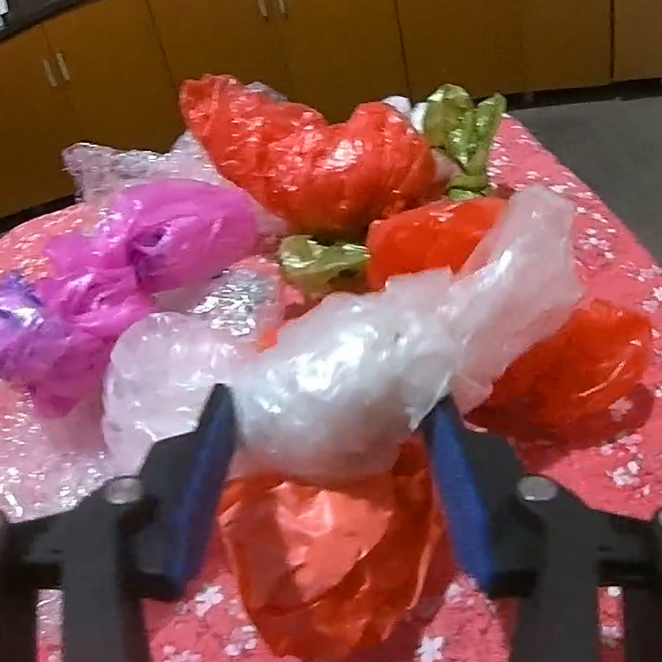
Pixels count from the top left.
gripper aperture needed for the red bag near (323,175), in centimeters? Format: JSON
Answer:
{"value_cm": 7.1}
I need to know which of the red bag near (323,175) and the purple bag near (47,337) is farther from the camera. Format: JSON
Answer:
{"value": "red bag"}
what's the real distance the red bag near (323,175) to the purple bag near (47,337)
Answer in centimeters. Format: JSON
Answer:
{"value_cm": 16.2}
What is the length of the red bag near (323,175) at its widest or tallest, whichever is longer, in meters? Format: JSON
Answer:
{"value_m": 0.139}
